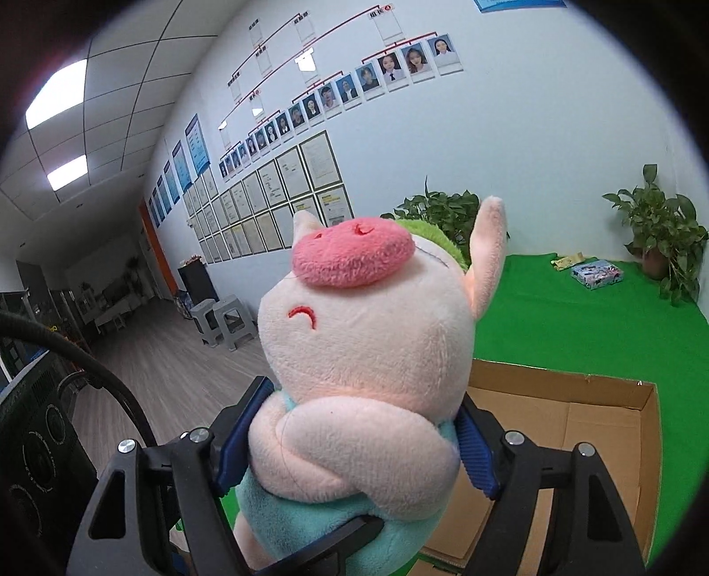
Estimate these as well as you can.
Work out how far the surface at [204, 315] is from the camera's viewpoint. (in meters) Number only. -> 2.774
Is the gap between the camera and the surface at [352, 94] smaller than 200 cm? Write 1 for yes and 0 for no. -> 1
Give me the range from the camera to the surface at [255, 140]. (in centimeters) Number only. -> 155.6
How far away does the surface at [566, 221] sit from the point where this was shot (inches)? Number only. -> 31.8
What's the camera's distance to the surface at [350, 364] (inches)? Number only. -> 3.0
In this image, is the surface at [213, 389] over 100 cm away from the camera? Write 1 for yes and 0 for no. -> 1
